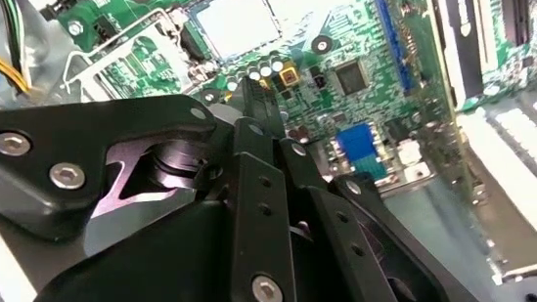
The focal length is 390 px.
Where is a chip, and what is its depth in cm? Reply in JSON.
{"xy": [351, 78], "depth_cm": 23.6}
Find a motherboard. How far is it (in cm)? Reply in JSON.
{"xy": [377, 10], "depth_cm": 21.2}
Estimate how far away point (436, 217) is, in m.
0.216
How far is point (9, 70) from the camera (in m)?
0.210
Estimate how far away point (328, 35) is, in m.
0.221
